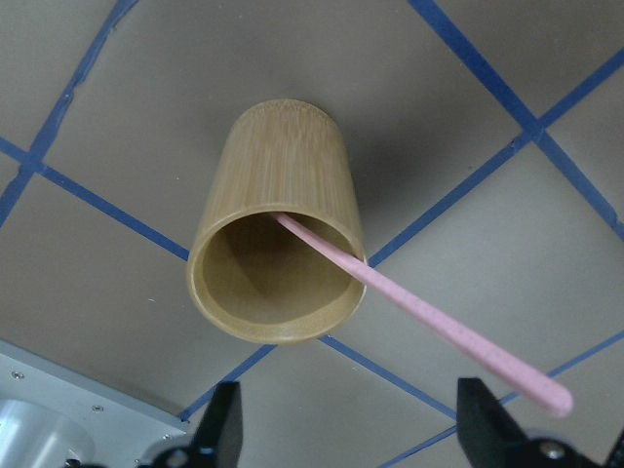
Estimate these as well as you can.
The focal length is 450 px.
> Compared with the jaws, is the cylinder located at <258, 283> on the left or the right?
Left
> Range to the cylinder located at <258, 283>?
25.1 centimeters
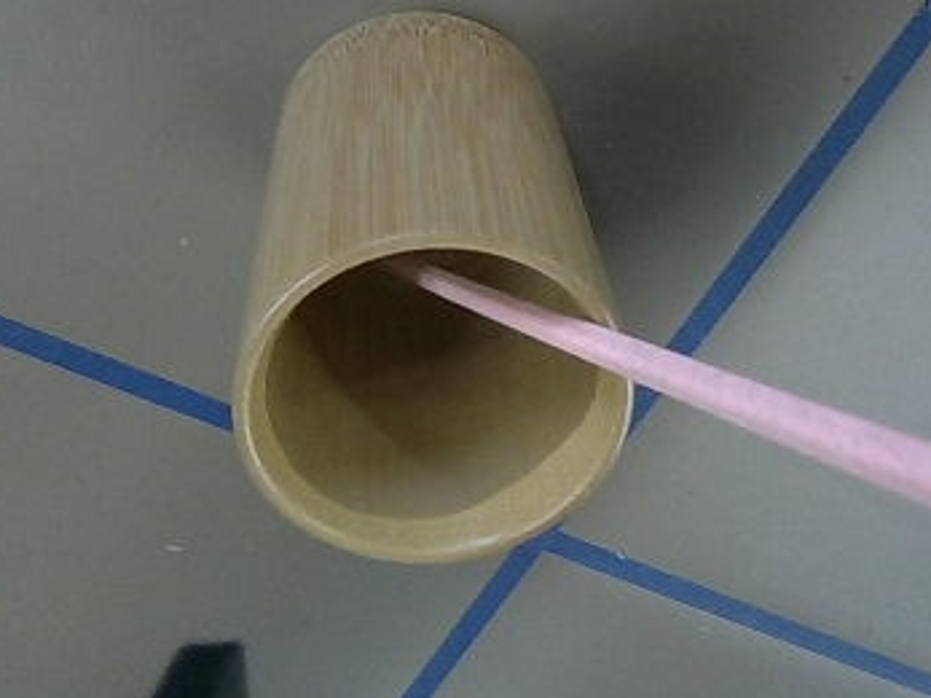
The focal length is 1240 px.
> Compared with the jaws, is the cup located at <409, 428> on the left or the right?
Left
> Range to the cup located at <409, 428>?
30.3 centimeters
